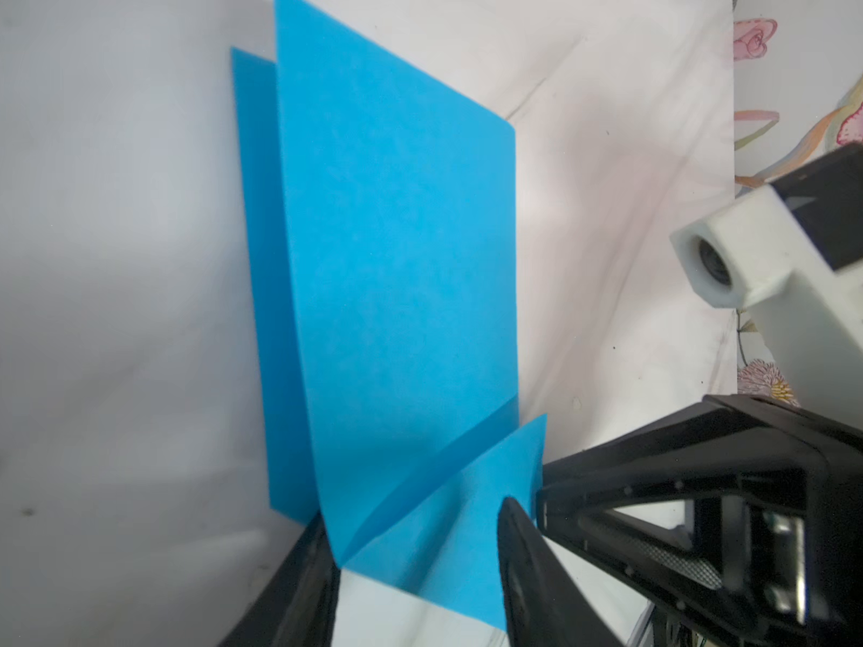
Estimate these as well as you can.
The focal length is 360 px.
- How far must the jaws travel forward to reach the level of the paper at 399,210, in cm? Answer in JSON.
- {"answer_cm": 3.1}
